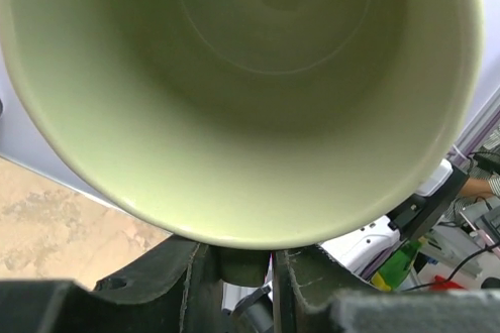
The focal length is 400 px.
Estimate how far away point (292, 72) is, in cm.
14.8
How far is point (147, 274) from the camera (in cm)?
7.6
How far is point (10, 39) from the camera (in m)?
0.082
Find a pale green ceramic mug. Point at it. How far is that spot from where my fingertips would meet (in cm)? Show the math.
Where the fingertips would meet: pixel (248, 205), depth ≈ 14.8 cm
Pale green ceramic mug: pixel (251, 66), depth ≈ 14.8 cm
Ahead = object depth − fingertip depth = 14.8 − 14.8 = 0.0 cm
Right of the fingertips ≈ 0.1 cm
Down from the fingertips ≈ -5.2 cm
Distance = √(ahead² + right² + down²) = √(0.0² + 0.1² + (-5.2)²) = 5.2 cm
